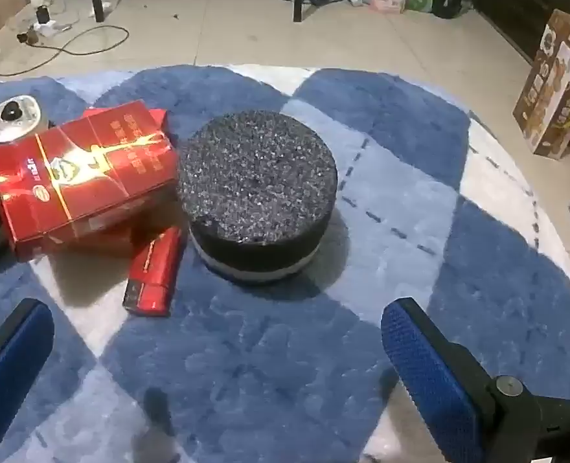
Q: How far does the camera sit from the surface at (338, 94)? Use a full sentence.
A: The surface at (338, 94) is at a depth of 0.28 m.
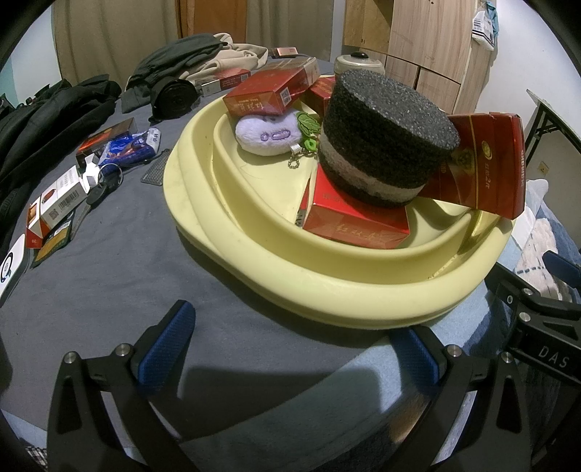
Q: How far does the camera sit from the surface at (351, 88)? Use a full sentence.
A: The surface at (351, 88) is at a depth of 0.07 m.
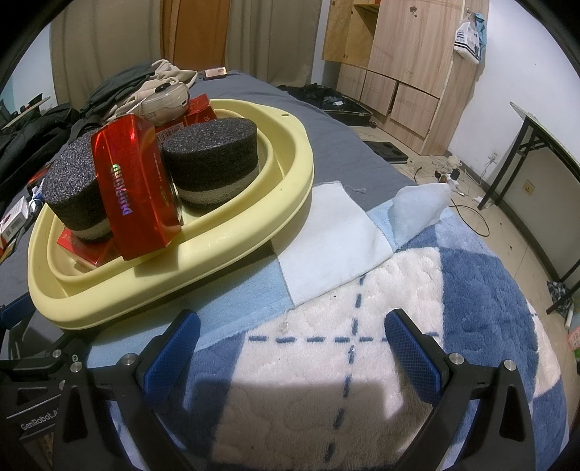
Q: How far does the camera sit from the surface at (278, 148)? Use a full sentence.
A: The surface at (278, 148) is at a depth of 0.16 m.
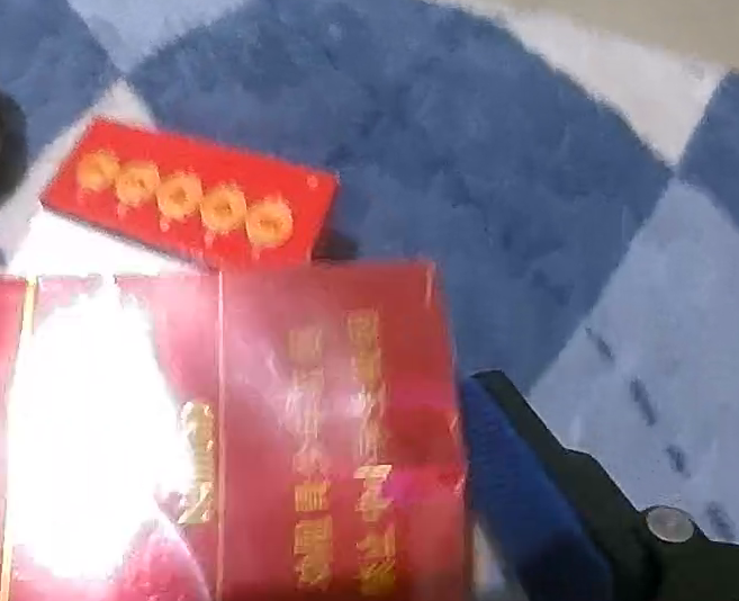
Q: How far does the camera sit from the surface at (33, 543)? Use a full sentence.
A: The surface at (33, 543) is at a depth of 0.09 m.
